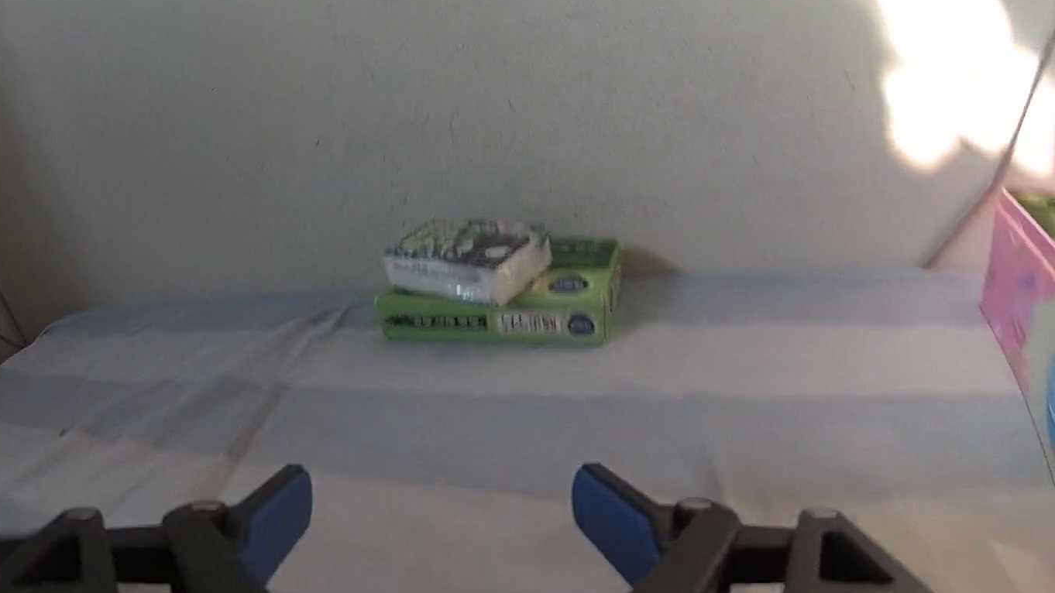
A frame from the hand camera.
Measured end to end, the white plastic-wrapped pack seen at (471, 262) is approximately 85 millimetres.
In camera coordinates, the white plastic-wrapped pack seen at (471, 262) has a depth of 267 millimetres.
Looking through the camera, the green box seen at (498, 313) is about 282 millimetres away.
